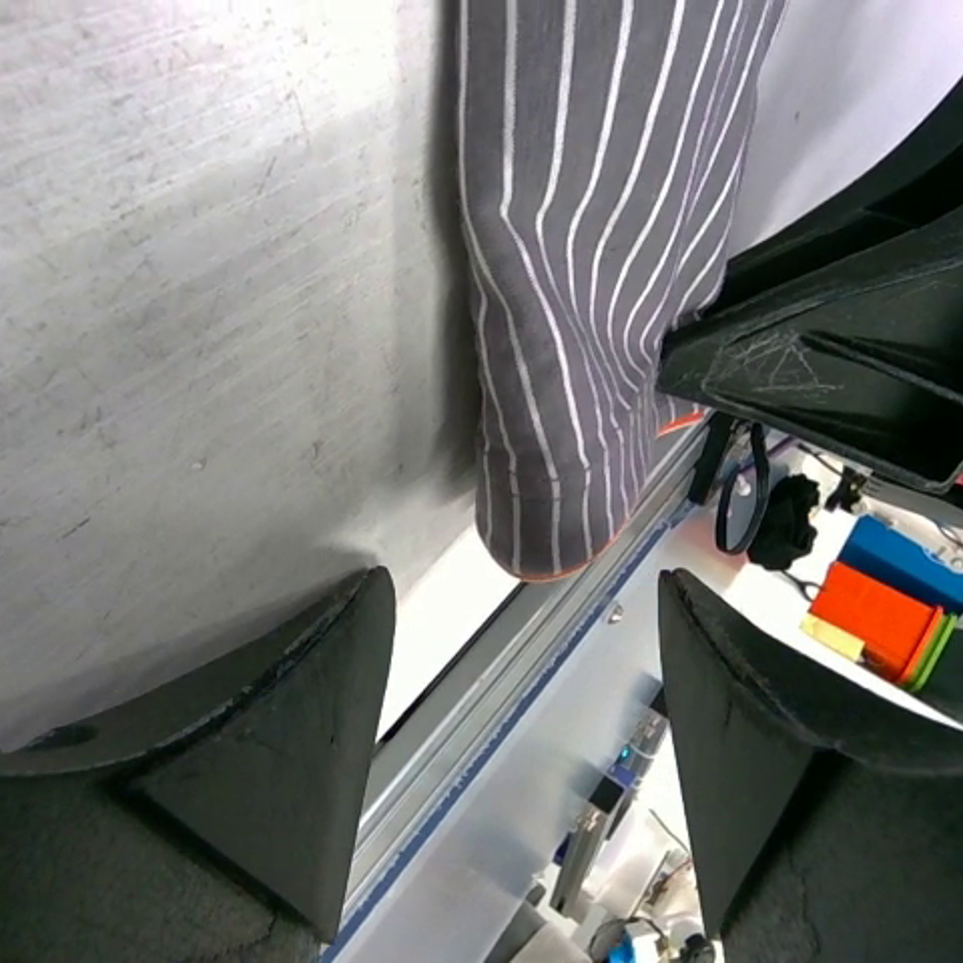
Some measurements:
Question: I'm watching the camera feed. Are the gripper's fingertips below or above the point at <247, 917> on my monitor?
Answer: Above.

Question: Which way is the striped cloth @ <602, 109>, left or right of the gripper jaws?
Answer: Right.

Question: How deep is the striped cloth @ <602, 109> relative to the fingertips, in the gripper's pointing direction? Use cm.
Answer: About 3.4 cm.

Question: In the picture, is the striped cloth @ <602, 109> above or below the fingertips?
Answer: Above.

